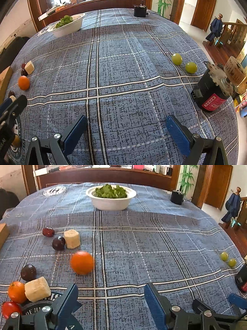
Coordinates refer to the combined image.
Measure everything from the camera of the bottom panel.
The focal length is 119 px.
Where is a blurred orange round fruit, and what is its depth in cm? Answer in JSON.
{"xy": [82, 262], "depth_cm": 16.3}
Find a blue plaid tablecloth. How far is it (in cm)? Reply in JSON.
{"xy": [155, 246], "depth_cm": 23.4}
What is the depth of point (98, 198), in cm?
28.4
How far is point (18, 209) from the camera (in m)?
0.37
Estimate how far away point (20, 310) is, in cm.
11.5
